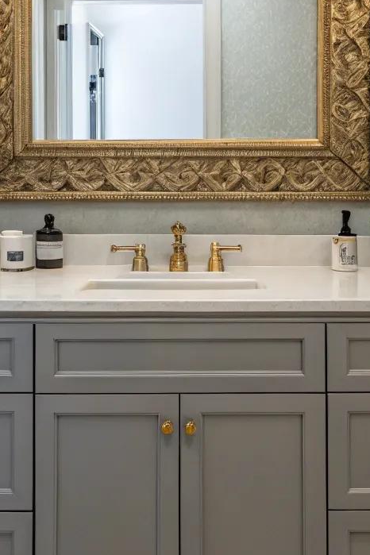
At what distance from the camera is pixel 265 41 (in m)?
2.01

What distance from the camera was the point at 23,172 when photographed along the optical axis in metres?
2.07

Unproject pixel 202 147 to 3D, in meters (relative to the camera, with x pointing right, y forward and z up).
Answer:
(0.05, 2.05, 0.39)

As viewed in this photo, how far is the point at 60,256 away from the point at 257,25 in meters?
0.89

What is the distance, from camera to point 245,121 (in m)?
2.04

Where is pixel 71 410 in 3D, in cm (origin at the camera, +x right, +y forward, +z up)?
(-25, 160, -29)

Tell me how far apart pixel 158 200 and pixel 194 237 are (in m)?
0.16

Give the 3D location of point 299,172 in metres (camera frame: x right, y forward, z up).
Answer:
(0.34, 2.07, 0.31)

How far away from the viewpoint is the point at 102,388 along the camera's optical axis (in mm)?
1599

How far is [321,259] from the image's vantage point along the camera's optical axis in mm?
2101

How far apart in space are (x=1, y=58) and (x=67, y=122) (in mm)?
273

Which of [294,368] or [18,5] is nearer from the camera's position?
[294,368]

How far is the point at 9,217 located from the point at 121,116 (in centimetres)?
45

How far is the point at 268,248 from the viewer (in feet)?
6.87

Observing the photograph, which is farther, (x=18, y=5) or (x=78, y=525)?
(x=18, y=5)

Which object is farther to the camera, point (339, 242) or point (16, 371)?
point (339, 242)

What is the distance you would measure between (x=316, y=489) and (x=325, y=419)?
16 cm

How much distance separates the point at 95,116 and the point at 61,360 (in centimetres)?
80

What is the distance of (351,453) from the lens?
1.63 meters

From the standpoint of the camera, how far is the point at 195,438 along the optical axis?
5.31 feet

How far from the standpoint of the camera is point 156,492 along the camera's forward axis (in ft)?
5.35
